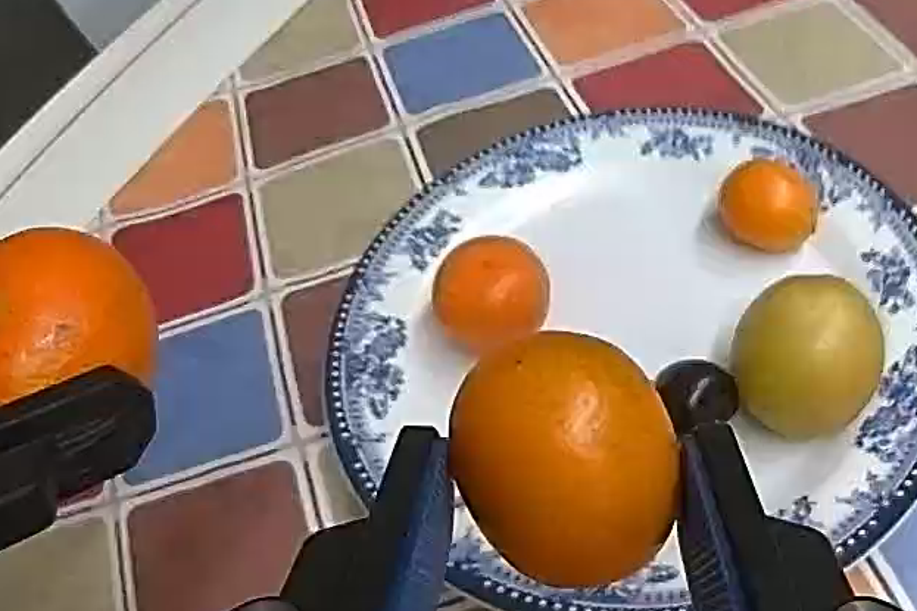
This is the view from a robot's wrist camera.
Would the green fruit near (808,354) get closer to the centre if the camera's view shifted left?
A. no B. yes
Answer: A.
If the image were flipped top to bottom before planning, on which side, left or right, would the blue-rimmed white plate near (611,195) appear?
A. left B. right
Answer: B.
